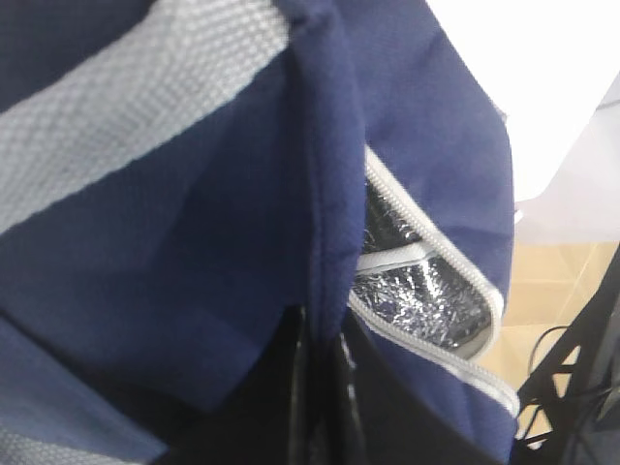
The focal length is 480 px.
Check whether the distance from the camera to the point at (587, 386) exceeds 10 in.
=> yes
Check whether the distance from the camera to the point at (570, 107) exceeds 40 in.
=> no
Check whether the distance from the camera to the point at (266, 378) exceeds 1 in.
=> yes
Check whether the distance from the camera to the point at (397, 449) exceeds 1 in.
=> yes
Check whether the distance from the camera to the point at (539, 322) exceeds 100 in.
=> no
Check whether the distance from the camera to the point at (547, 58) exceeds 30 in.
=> no
